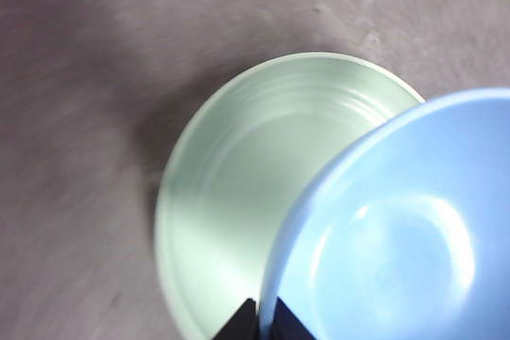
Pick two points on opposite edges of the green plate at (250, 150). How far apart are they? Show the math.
Real size ≈ 16.8 cm
Edges: (161, 284), (350, 56)
Size in pixels = √((350 − 161)² + (284 − 56)²) = 296 px
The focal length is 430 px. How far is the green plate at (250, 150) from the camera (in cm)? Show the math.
Depth = focal length × real size ÷ size in pixels = 430 × 16.8 ÷ 296 = 24.4 cm
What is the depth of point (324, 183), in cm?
13.0
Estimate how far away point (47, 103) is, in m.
0.226
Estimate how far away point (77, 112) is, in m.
0.230
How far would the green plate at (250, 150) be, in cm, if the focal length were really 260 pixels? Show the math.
Depth = focal length × real size ÷ size in pixels = 260 × 16.8 ÷ 296 = 14.8 cm
